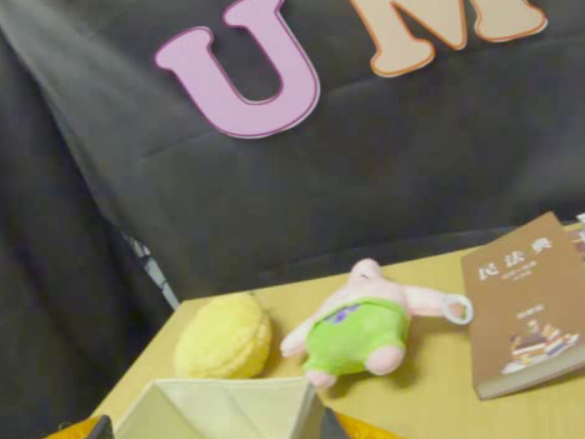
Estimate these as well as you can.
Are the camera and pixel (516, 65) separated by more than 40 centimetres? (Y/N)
Y.
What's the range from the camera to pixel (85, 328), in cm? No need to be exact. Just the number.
80
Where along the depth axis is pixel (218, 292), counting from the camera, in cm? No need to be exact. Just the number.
101
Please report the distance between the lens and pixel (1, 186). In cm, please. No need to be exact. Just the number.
73
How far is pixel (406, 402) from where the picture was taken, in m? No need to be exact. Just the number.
0.43
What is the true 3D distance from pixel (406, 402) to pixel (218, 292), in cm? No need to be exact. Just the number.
67
